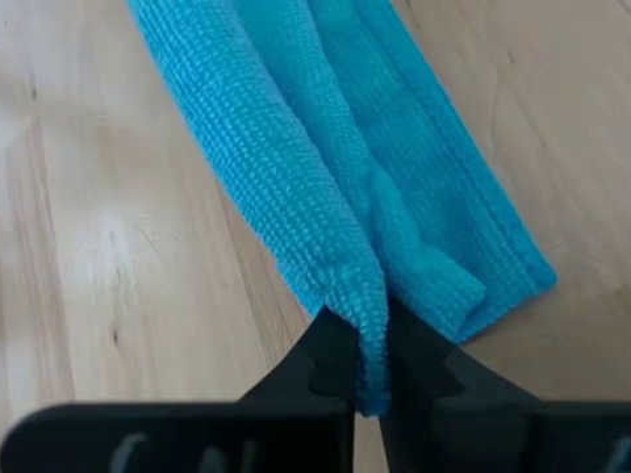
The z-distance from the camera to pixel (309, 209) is 9.7cm.
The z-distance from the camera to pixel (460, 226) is 10.8cm.
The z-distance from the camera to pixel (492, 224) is 10.5cm.
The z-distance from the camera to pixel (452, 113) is 11.5cm.
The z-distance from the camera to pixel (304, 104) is 11.3cm.
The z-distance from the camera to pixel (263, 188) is 10.0cm.
